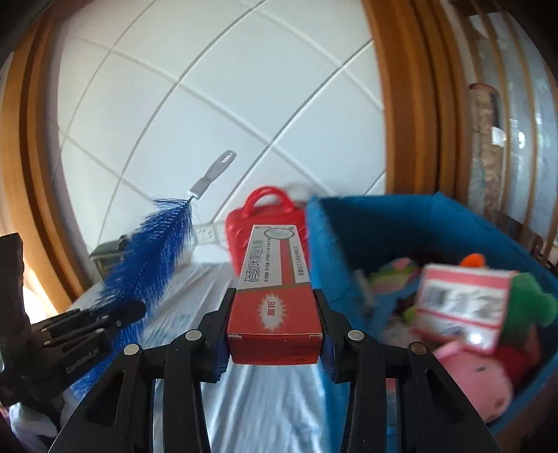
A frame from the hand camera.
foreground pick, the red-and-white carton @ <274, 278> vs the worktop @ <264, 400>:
the red-and-white carton
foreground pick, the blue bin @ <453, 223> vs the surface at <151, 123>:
the blue bin @ <453, 223>
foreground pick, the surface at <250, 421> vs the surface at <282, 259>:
the surface at <282, 259>
